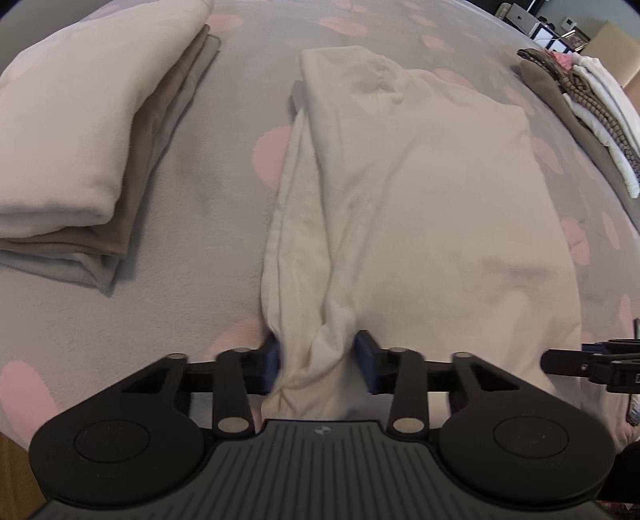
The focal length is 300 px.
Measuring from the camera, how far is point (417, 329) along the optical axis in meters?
0.160

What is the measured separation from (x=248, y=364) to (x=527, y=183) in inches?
10.92

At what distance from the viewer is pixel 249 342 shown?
0.160 meters

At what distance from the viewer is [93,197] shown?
108 mm

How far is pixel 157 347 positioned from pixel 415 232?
16.4 cm

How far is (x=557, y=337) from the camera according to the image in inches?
6.98

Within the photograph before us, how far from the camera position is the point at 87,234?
12.3 cm

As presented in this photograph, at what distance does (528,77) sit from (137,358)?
0.805 metres

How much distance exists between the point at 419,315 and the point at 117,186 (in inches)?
6.97

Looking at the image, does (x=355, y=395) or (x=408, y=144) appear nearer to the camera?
(x=355, y=395)

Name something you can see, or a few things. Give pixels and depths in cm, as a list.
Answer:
- cream garment (420, 192): 18.0 cm

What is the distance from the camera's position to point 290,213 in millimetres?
163

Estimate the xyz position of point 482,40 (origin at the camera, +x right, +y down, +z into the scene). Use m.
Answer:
(0.430, -0.609, 0.542)

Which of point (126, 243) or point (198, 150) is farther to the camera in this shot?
point (198, 150)

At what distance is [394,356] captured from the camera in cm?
10.5

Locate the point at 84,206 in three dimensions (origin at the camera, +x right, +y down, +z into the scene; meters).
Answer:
(-0.112, -0.028, 0.105)

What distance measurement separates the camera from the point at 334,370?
14.2 centimetres

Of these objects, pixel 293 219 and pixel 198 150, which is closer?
pixel 293 219
